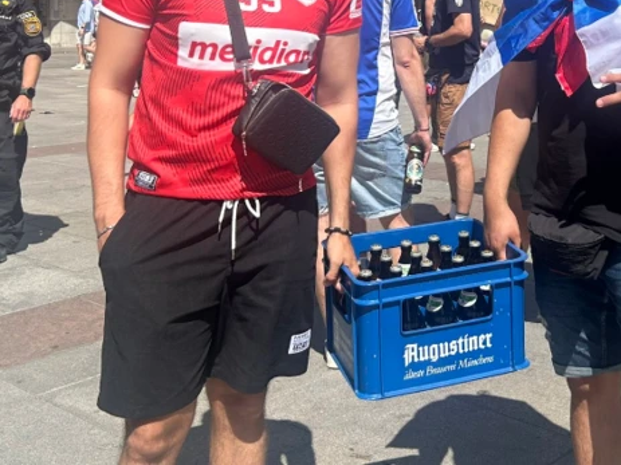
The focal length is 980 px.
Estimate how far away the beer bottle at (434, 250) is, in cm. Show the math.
Edges: (433, 234), (434, 270)
Real size ≈ 10.6 cm
Apparent size = √((434 - 433)² + (270 - 234)²) = 36 px
Depth = focal length · real size / apparent size = 980 · 10.6 / 36 = 288.6 cm
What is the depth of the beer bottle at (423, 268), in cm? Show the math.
Edges: (418, 259), (431, 308)
Real size ≈ 14.0 cm
Apparent size = √((431 - 418)² + (308 - 259)²) = 51 px
Depth = focal length · real size / apparent size = 980 · 14.0 / 51 = 269.0 cm
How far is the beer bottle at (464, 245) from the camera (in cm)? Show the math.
Edges: (466, 230), (464, 257)
Real size ≈ 7.8 cm
Apparent size = √((466 - 464)² + (257 - 230)²) = 27 px
Depth = focal length · real size / apparent size = 980 · 7.8 / 27 = 283.1 cm
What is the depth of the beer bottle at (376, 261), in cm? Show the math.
Edges: (377, 245), (374, 276)
Real size ≈ 8.9 cm
Apparent size = √((377 - 374)² + (276 - 245)²) = 31 px
Depth = focal length · real size / apparent size = 980 · 8.9 / 31 = 281.4 cm
